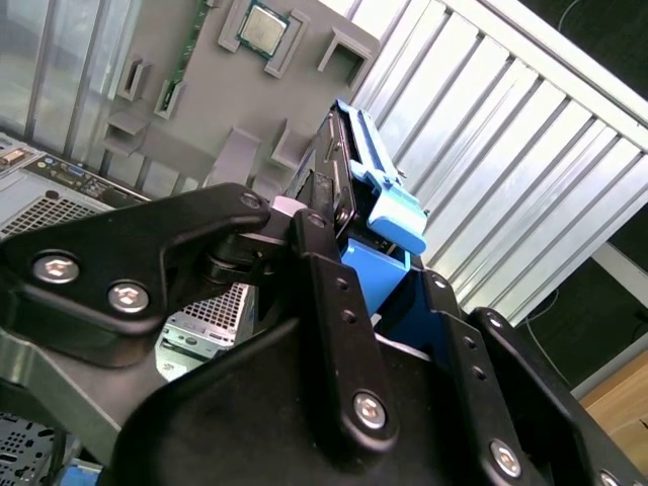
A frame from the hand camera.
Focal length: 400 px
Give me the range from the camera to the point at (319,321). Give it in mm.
about 77 mm
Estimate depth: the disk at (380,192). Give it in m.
about 0.142 m
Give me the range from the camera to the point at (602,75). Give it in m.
about 0.404 m
